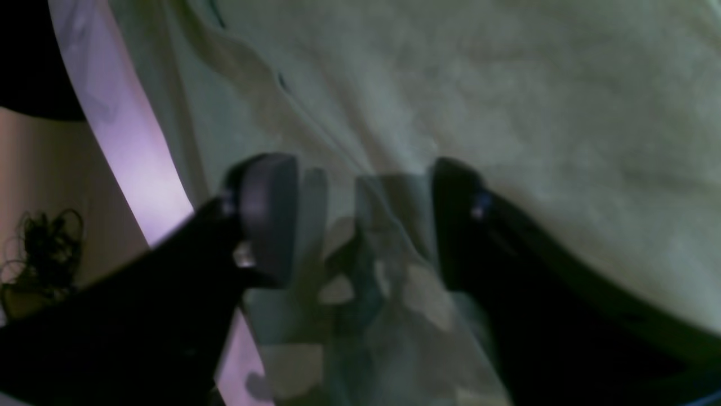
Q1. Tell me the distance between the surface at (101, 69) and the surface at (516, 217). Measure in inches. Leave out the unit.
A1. 11.8

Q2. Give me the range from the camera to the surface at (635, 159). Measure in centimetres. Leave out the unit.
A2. 11.0

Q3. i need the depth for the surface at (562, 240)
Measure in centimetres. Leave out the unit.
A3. 11.9

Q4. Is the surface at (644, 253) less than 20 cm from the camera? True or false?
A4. true

